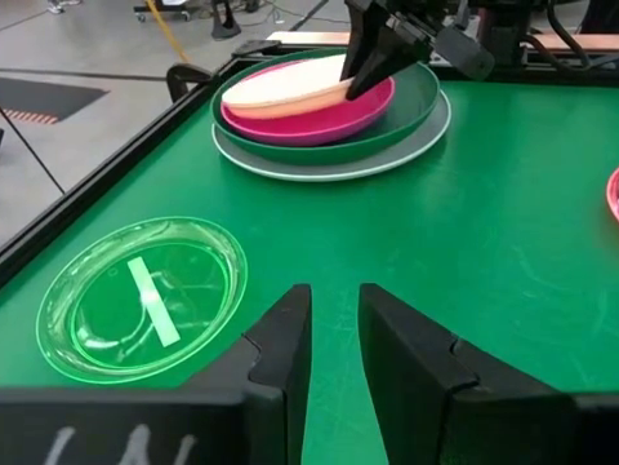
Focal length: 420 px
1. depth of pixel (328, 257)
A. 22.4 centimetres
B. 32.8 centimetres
B.
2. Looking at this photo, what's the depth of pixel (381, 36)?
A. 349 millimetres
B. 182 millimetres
A.
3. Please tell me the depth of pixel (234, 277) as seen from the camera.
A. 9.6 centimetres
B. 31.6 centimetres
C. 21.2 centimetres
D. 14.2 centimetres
B.
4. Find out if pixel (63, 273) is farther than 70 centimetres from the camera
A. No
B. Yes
A.
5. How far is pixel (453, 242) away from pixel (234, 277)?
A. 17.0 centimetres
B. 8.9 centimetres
A.
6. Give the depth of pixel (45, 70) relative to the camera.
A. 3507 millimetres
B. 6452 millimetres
A.
